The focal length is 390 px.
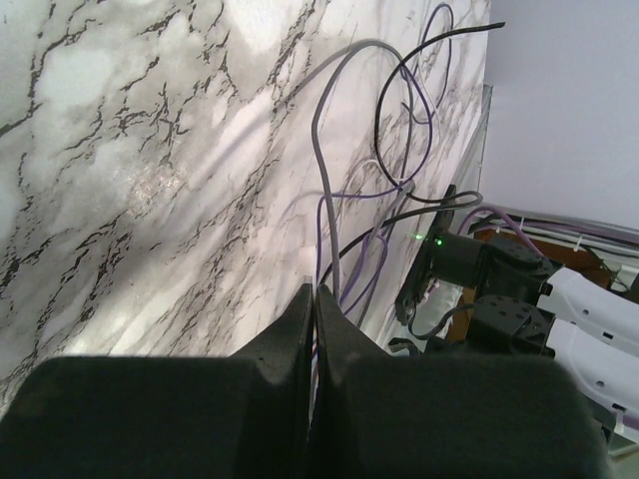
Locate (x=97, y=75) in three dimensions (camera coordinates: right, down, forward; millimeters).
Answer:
(-60, -45, 104)

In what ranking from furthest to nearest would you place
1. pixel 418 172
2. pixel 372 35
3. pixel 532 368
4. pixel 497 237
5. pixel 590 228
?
1. pixel 590 228
2. pixel 497 237
3. pixel 418 172
4. pixel 372 35
5. pixel 532 368

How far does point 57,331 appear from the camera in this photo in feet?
0.372

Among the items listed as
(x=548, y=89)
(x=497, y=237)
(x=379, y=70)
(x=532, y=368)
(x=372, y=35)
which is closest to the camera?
(x=532, y=368)

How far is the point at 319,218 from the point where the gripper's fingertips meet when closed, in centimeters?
8.9

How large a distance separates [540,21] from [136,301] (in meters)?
0.623

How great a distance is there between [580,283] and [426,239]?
166 millimetres

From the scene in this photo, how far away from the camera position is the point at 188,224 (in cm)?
14.6

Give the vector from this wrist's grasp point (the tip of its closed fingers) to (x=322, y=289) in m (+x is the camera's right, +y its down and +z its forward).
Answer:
(0.008, -0.001, -0.014)

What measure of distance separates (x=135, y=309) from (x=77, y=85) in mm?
73

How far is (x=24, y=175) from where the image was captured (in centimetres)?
9.6

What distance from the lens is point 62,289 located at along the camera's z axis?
0.366ft

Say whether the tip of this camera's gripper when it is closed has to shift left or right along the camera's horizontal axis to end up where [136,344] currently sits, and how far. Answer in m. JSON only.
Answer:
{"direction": "left", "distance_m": 0.060}

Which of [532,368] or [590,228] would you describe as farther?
[590,228]

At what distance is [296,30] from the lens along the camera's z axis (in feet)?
0.559

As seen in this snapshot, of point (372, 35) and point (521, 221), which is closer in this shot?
point (372, 35)

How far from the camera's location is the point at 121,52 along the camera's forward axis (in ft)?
0.355

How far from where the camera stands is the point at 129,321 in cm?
13.5

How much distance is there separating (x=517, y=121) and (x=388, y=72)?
1.609 feet

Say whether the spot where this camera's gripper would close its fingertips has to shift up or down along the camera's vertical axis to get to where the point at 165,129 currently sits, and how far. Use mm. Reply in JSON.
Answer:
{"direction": "up", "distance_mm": 54}

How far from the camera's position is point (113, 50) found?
0.349 feet

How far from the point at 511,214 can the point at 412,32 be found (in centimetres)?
63.5

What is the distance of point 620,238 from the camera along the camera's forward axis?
0.714 metres

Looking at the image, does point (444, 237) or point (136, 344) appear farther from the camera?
point (444, 237)

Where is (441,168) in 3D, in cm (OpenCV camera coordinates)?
(14.5, -8.6, 46.1)

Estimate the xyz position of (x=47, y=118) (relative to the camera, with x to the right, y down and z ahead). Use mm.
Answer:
(-68, -31, 97)

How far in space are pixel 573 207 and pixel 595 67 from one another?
0.277m
